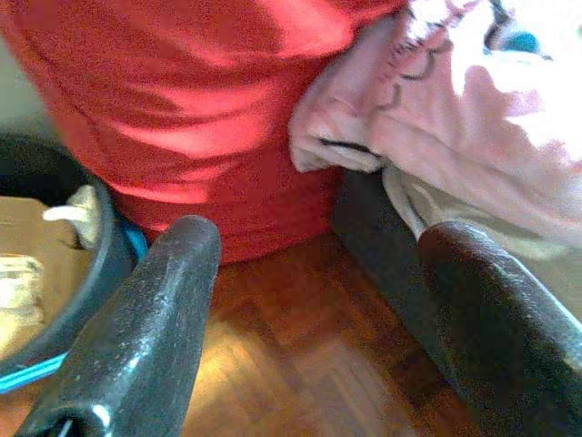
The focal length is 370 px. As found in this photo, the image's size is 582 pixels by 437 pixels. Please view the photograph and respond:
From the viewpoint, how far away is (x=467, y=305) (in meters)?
0.078

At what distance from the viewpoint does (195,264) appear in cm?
7.7

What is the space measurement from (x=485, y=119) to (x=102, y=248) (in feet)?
1.289

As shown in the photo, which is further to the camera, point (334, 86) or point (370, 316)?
point (370, 316)

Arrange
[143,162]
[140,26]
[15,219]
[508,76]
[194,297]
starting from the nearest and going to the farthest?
[194,297]
[140,26]
[508,76]
[143,162]
[15,219]

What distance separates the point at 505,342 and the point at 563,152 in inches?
10.45

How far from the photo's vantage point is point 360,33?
429 millimetres

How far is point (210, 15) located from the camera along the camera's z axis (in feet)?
0.843

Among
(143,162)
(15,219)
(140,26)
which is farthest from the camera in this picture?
(15,219)

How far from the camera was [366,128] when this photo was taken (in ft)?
1.408

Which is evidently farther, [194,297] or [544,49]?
[544,49]

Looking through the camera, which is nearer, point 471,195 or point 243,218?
point 471,195

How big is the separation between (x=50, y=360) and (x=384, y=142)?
0.395m

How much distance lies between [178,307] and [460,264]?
0.199ft

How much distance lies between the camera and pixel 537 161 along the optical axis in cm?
27.6

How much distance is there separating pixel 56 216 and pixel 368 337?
50.5 centimetres

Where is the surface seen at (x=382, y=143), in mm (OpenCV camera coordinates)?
(96, -80, 390)

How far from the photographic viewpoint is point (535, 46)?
315 mm

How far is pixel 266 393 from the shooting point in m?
0.590

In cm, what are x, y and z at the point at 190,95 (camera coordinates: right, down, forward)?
(-9.5, -11.4, 33.9)

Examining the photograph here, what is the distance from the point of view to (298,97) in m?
0.459

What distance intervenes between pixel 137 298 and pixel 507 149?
1.018 feet

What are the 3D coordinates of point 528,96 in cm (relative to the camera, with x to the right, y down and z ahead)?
(18.7, -9.7, 28.7)
